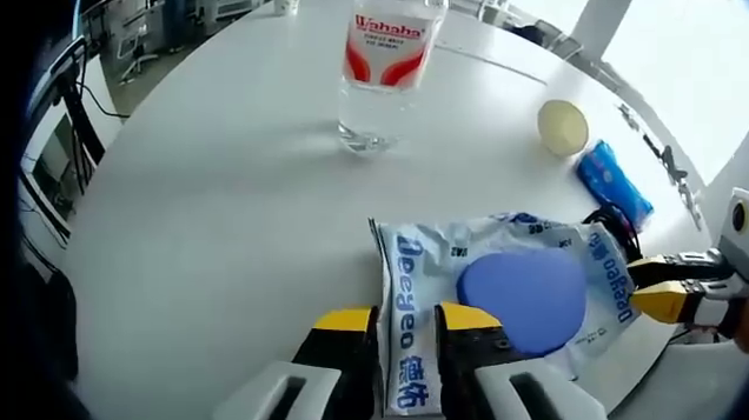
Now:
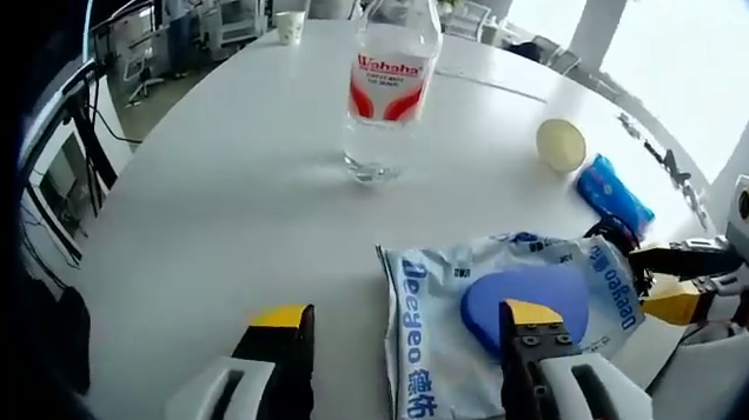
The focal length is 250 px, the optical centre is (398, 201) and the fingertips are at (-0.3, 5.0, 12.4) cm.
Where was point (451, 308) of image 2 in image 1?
[447, 290]
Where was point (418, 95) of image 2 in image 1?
[419, 60]
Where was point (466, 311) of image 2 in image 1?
[463, 292]
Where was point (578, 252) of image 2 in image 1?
[578, 238]
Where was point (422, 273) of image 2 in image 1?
[417, 250]
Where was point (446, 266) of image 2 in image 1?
[443, 244]
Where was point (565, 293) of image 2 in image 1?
[563, 280]
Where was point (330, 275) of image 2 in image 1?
[322, 254]
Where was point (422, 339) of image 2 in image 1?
[415, 323]
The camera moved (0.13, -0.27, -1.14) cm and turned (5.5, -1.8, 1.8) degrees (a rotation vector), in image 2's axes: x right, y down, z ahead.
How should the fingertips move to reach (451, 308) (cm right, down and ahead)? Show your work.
Same point in image 1: (447, 290)
Lens distortion: too large to triangulate
Estimated depth ≈ 13.7 cm
Right of the camera ≈ 3.2 cm
Down from the camera ≈ 6.4 cm
From the fingertips = (right, down, depth) − fingertips = (3.2, 6.4, 13.7) − (-0.3, 5.0, 12.4) = (3.5, 1.4, 1.3) cm
Would the fingertips close on that exact spot? maybe
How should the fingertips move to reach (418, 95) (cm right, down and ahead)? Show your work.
Same point in image 1: (419, 60)
Lens distortion: too large to triangulate
Estimated depth ≈ 14.9 cm
Right of the camera ≈ 1.3 cm
Down from the camera ≈ -6.7 cm
From the fingertips = (right, down, depth) − fingertips = (1.3, -6.7, 14.9) − (-0.3, 5.0, 12.4) = (1.6, -11.7, 2.5) cm
Would the fingertips close on that exact spot? no
